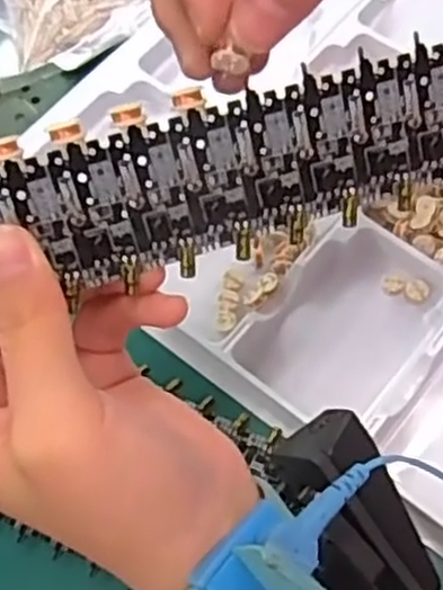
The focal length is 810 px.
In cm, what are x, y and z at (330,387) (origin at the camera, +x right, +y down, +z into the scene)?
(4.5, 3.8, 33.1)

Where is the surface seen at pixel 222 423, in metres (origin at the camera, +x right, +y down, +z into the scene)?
(0.001, 0.052, 0.324)

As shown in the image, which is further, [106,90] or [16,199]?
[106,90]

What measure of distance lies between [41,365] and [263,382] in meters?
0.148

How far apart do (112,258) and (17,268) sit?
0.086 ft

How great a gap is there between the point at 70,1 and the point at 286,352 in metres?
0.226

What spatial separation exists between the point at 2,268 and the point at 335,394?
0.169 meters

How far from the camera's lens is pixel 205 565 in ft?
0.666

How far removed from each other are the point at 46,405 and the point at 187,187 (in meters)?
0.068

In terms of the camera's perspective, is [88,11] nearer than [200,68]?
No

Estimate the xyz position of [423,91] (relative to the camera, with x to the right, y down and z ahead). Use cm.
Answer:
(5.5, -5.5, 21.8)

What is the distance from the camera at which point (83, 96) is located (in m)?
0.395

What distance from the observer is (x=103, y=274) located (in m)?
0.218

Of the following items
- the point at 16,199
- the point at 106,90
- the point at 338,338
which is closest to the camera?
the point at 16,199

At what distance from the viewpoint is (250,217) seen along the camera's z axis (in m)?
0.220

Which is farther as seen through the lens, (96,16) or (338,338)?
(96,16)

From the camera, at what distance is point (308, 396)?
0.327 meters

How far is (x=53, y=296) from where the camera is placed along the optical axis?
0.200 meters

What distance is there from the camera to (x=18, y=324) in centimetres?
19.7

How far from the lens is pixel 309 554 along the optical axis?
0.669 feet

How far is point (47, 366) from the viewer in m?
0.192

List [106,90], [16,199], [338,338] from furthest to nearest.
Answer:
[106,90]
[338,338]
[16,199]

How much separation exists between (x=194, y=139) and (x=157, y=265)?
0.114ft
